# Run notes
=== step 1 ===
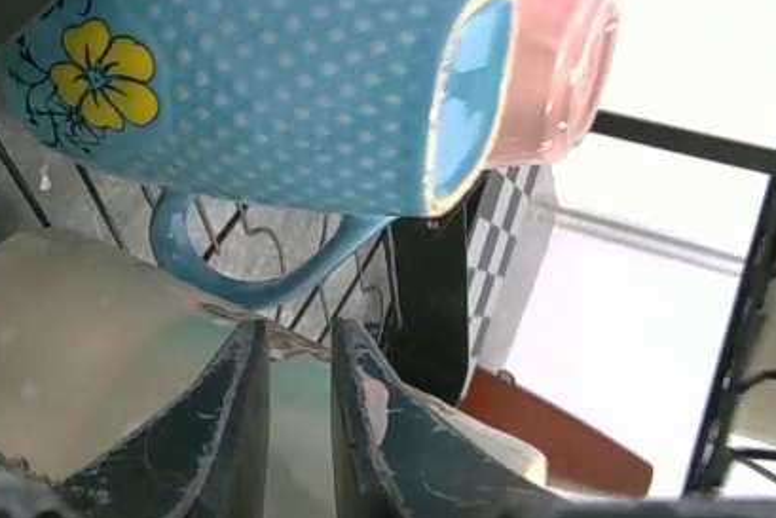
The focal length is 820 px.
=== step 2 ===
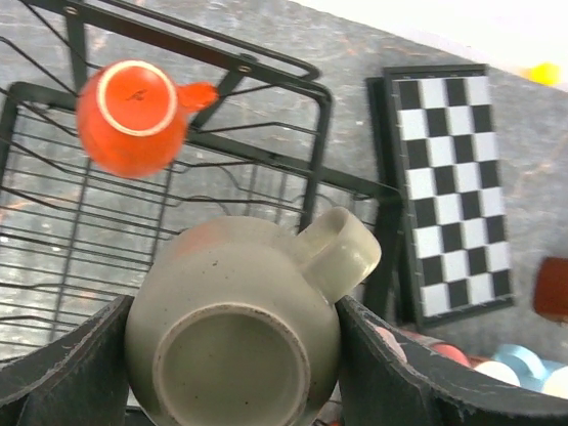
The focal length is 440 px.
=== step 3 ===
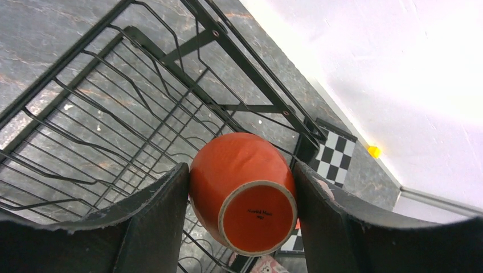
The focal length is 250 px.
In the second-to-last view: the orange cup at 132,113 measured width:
6 cm
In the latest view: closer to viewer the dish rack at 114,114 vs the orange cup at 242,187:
The orange cup
